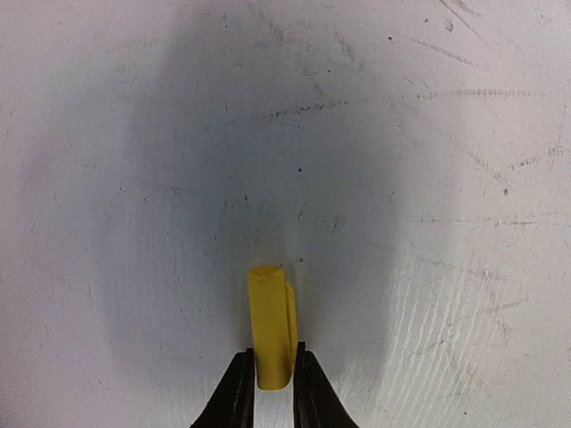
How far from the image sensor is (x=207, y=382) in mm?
102

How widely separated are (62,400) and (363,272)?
16.3cm

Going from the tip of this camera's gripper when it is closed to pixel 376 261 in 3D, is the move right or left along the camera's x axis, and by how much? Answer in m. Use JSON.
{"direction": "right", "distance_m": 0.033}

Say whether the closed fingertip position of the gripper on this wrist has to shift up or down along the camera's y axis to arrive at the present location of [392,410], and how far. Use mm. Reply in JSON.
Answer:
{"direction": "down", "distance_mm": 32}

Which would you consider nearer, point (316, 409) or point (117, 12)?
point (316, 409)

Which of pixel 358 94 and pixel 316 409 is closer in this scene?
pixel 316 409

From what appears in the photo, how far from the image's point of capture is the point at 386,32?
3.51 inches

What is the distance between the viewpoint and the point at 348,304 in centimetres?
9.8

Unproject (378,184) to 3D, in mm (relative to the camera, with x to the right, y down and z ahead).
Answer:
(32, -8, 94)

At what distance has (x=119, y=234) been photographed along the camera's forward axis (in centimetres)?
9.8

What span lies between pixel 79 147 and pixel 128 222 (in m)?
0.04

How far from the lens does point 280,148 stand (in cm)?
9.4

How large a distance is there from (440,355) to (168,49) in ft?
0.50

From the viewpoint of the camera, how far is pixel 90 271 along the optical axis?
100mm

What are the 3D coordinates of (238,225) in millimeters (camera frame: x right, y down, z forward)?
(-12, 5, 96)

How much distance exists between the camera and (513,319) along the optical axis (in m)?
0.10

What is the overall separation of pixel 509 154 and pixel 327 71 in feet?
0.25

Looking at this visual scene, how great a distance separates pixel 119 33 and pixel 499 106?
0.15 m

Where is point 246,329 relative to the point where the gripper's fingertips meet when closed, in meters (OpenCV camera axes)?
(-0.011, -0.010, 0.006)

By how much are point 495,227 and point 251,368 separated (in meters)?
0.10

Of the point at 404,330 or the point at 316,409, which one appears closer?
the point at 316,409

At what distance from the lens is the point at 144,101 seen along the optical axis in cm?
9.4

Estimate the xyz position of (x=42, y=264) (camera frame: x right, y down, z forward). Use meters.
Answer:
(-0.101, 0.024, 0.101)

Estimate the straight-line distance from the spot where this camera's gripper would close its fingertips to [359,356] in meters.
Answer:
0.03

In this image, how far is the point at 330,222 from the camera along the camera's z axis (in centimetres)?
9.5
